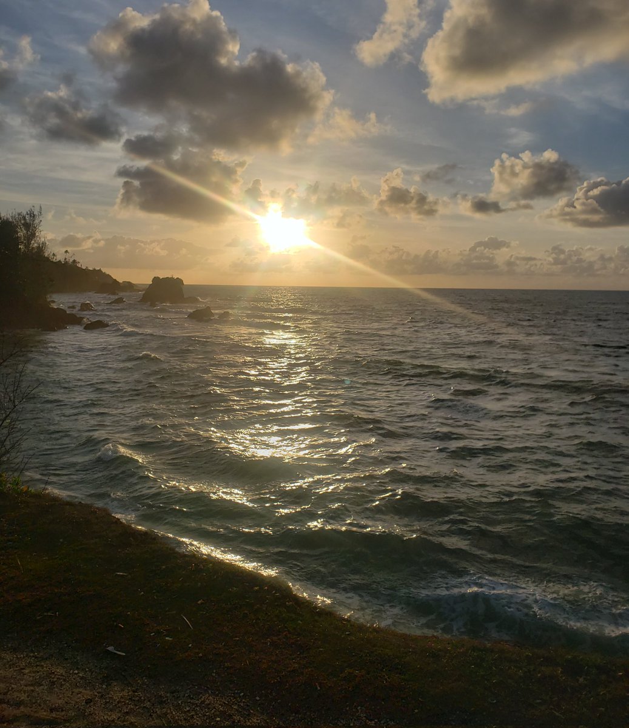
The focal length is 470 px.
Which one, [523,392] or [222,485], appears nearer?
[222,485]

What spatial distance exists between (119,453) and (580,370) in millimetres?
30709

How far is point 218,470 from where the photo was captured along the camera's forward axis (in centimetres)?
1472

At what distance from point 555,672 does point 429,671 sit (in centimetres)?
184

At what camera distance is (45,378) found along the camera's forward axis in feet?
90.8

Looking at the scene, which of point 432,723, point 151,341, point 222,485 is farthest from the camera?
point 151,341

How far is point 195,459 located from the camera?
51.2 ft

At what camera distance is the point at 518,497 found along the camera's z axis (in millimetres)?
13344

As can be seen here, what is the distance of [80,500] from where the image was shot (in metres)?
12.2

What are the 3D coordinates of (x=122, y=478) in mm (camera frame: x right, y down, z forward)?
(-5645, 3356, 13852)

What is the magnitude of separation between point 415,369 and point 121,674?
3030 cm

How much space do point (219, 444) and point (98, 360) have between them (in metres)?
22.7

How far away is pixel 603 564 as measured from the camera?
33.2ft

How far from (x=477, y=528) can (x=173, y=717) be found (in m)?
8.32

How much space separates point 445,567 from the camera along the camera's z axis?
985 centimetres

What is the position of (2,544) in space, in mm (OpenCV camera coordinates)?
(-5704, 3301, 8633)

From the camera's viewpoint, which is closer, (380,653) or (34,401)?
(380,653)

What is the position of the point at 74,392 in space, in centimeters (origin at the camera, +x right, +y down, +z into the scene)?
(-1265, 152, 2484)

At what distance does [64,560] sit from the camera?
835 cm

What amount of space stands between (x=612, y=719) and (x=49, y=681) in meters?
6.93

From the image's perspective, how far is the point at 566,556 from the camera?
10477 mm

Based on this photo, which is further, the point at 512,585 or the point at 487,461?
the point at 487,461

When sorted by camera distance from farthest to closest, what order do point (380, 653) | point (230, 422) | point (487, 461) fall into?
point (230, 422), point (487, 461), point (380, 653)
